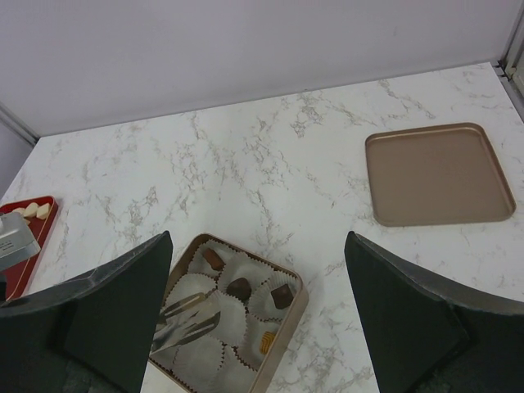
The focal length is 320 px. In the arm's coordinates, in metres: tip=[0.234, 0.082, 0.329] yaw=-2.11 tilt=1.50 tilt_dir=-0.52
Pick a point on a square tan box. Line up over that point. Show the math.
Square tan box: at (264, 376)
Spot straight below the gripper: (328, 359)
Gap right in the picture ≈ -0.073 m
Gap up in the picture ≈ -0.020 m
Picture right, in the arm's axes = (cos(yaw), sin(yaw)) = (cos(-2.11), sin(-2.11)) = (-0.513, -0.858)
Picture up, in the arm's axes = (-sin(yaw), cos(yaw)) = (0.858, -0.513)
Move = gap right * picture right + gap up * picture up = -0.073 * (-0.513, -0.858) + (-0.020) * (0.858, -0.513) = (0.020, 0.073) m
Goal = tip + move = (0.234, 0.082) + (0.020, 0.073) = (0.254, 0.155) m
Distance to move = sqrt(0.020^2 + 0.073^2) = 0.076 m
Lined up already (within 0.02 m)? 0.076 >= 0.02, so no
